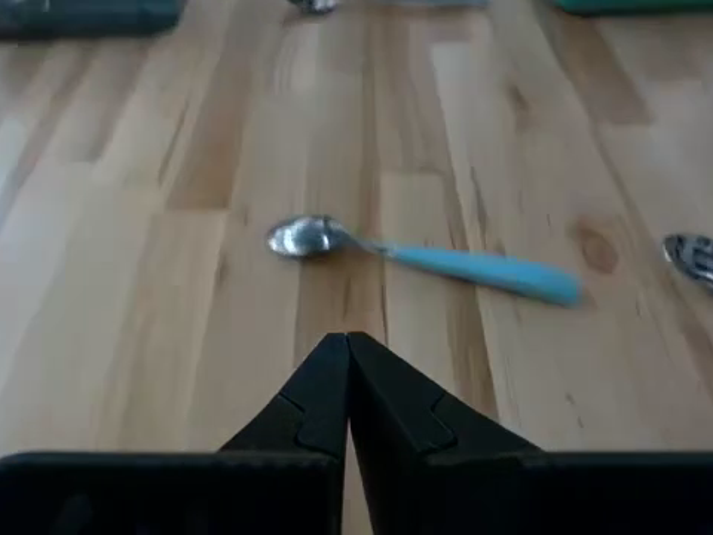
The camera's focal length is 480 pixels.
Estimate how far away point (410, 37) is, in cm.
37.4
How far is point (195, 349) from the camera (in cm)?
22.6
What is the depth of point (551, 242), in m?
0.250
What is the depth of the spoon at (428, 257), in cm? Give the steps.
Physical size ≈ 15.6 cm
Endpoints: (272, 230), (579, 283)
Apparent size = sqrt((579 - 272)^2 + (283 - 230)^2) = 312 px
Distance = focal length * physical size / apparent size = 480 * 15.6 / 312 = 24.0 cm
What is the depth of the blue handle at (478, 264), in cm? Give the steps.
Physical size ≈ 8.4 cm
Endpoints: (406, 246), (580, 291)
Apparent size = sqrt((580 - 406)^2 + (291 - 246)^2) = 180 px
Distance = focal length * physical size / apparent size = 480 * 8.4 / 180 = 22.4 cm
